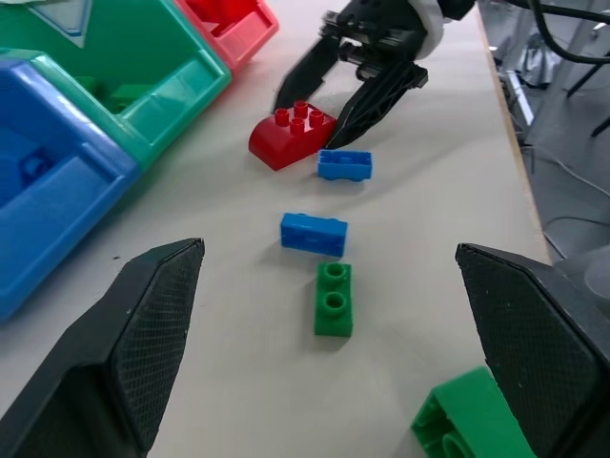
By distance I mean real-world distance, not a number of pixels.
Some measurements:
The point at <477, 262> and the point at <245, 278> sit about 11 cm from each other.
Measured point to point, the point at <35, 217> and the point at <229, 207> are 9 cm apart.
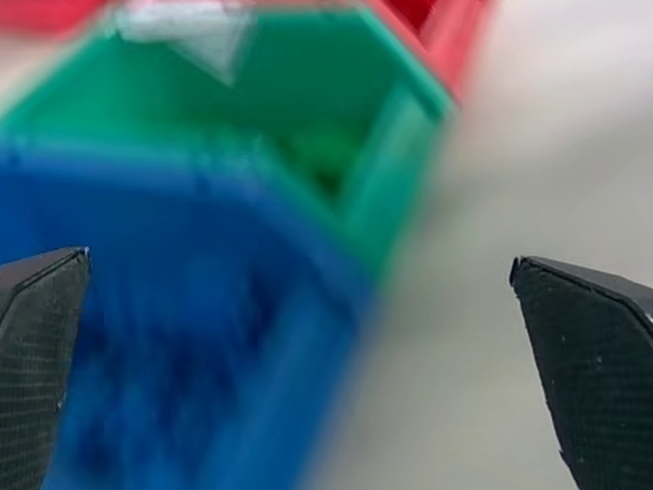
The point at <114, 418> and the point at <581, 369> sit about 19 cm from each other.
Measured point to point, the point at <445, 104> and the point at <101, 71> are 17 cm apart.
